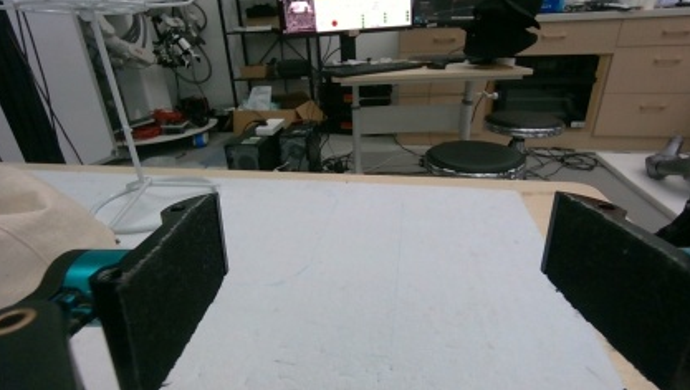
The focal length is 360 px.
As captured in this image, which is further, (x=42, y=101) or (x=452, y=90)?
(x=452, y=90)

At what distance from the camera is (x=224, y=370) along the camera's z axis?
20.6 centimetres

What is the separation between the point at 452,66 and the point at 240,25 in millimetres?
2258

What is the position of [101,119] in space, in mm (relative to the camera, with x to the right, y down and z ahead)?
(-1705, -528, 2501)

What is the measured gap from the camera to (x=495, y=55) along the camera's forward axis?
1400mm

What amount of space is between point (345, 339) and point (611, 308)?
0.559ft

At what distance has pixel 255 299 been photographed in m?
0.259

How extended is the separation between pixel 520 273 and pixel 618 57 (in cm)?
253.1

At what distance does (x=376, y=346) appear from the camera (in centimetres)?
21.7

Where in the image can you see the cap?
[33, 227]

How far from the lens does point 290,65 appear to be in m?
2.906

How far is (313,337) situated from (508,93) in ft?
8.421

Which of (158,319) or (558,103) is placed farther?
(558,103)

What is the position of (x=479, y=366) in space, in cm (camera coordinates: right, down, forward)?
(7.5, 9.7, 20.2)

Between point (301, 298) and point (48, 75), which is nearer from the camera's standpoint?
point (301, 298)

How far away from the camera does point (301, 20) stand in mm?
1644

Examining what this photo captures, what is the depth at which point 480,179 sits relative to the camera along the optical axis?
439 millimetres

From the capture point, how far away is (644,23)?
2025 mm
